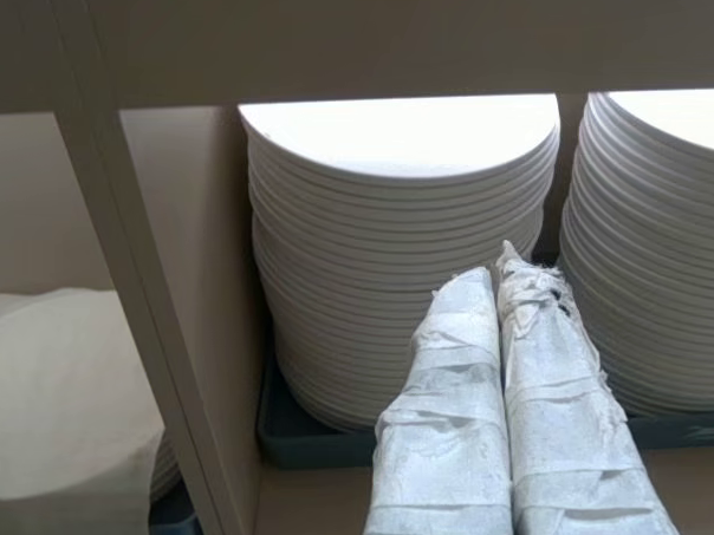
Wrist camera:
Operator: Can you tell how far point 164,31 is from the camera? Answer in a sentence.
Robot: I'd estimate 335 millimetres.
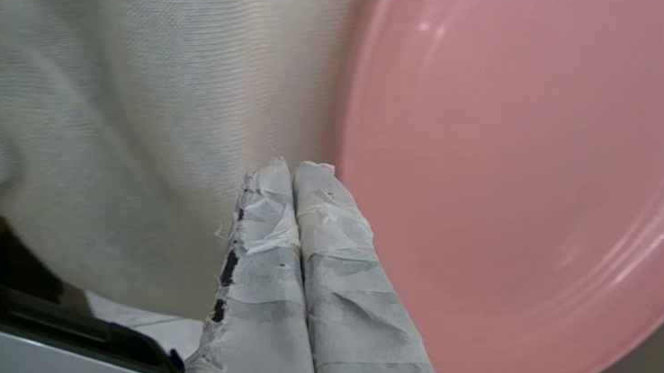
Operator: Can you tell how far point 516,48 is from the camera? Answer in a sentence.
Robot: I'd estimate 180 millimetres.
